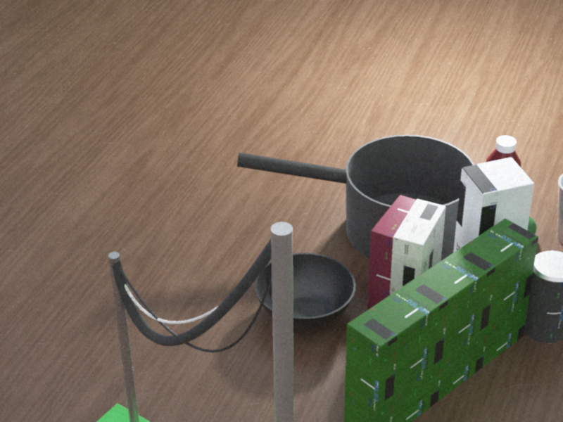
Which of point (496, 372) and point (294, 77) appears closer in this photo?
point (496, 372)

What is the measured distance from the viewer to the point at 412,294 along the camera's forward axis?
58.07 inches

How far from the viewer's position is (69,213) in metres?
1.92

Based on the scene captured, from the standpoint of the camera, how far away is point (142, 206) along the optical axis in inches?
76.07

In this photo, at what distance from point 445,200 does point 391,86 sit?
381 millimetres

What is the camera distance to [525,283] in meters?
1.60

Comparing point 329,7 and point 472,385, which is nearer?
point 472,385

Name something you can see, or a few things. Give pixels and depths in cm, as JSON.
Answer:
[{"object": "pot", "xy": [386, 181], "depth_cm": 192.9}, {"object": "can", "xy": [546, 299], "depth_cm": 161.2}]

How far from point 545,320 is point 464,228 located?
16.8 centimetres

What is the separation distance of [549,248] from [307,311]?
0.41m

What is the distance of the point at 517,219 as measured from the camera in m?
1.61

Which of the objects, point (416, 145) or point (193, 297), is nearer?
point (193, 297)

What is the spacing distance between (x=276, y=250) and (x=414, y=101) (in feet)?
3.58

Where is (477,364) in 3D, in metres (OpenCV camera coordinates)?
(0.268, 0.210, 1.611)

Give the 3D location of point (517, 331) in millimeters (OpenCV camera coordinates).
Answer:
(331, 169, 1655)

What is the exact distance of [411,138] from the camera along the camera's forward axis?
6.188ft

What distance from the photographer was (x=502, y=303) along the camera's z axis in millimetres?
1581

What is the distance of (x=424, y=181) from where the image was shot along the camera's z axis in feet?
6.32
